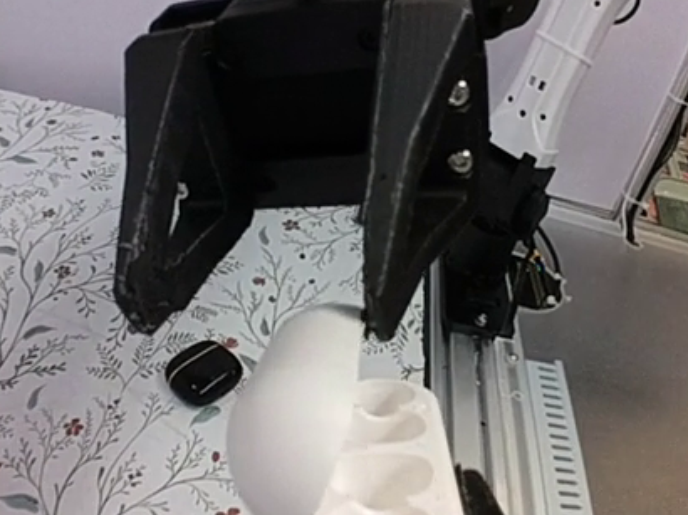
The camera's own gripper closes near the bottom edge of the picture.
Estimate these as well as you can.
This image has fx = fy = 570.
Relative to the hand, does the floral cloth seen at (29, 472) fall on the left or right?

left

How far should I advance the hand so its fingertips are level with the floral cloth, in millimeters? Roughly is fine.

126

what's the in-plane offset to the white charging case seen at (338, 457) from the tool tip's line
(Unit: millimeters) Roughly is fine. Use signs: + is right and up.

[-5, 25]

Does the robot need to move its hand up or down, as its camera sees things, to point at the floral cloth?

down

